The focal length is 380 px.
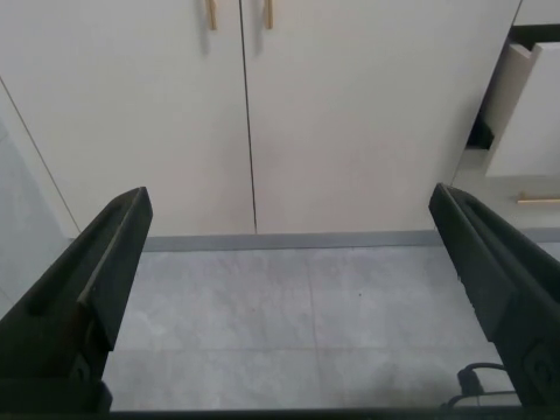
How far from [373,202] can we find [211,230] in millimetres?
372

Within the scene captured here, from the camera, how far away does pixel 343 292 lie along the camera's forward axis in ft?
3.007

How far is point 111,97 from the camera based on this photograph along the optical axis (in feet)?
2.098

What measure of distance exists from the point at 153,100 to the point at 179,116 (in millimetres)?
50

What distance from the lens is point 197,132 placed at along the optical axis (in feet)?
2.296

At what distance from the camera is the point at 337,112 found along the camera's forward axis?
0.688m

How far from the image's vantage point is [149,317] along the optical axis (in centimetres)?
86.1

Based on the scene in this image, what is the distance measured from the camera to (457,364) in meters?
0.790

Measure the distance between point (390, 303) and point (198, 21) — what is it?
70.5cm

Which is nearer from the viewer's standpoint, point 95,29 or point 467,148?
point 95,29

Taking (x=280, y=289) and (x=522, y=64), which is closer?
(x=522, y=64)

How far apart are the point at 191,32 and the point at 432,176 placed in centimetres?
54.2

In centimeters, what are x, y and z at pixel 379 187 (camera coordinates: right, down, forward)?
(21.0, -4.8, 81.7)

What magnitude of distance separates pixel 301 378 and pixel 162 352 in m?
0.298

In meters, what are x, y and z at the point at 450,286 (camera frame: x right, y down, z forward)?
(0.408, 0.183, 0.923)

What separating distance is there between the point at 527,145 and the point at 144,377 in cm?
84.5

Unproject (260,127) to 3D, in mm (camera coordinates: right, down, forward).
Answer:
(-36, -151, 700)

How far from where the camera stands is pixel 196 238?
0.970 metres

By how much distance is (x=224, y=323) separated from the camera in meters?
0.855

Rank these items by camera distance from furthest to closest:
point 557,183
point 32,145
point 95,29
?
point 557,183
point 32,145
point 95,29

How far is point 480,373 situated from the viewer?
770 millimetres

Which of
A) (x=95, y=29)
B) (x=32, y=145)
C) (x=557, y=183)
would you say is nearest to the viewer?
(x=95, y=29)

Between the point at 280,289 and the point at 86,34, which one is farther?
the point at 280,289
